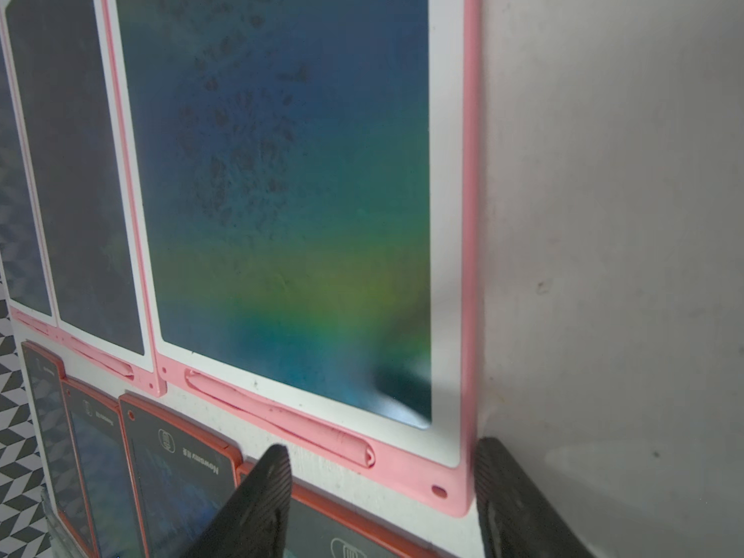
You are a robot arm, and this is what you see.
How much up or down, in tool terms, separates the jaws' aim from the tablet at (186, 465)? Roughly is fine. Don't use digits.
Down by eight centimetres.

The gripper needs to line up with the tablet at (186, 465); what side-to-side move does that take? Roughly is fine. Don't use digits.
Left by nine centimetres.

